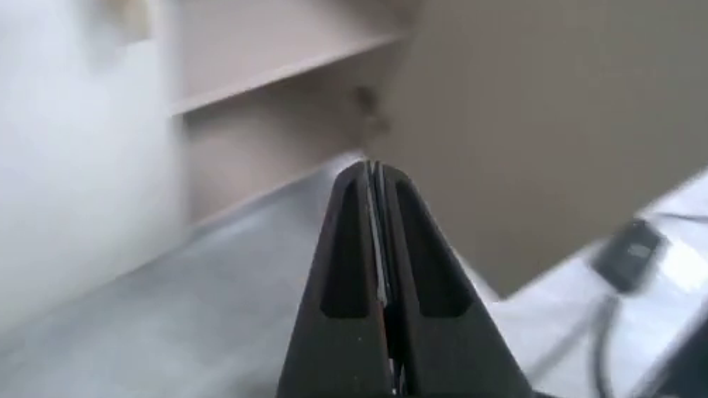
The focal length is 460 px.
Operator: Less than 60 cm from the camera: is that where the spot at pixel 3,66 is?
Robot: yep
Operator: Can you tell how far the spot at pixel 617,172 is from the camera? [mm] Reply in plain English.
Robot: The estimated depth of the spot at pixel 617,172 from the camera is 568 mm.
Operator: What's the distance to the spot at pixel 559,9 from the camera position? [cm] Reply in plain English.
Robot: The distance from the camera to the spot at pixel 559,9 is 51.6 cm.
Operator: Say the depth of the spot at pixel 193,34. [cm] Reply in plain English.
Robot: From the lens, the spot at pixel 193,34 is about 57.5 cm away.
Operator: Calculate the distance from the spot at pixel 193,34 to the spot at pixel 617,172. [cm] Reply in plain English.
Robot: The actual distance between the spot at pixel 193,34 and the spot at pixel 617,172 is close to 55.5 cm.
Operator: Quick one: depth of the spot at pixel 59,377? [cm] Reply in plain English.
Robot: The spot at pixel 59,377 sits 69.5 cm from the camera.
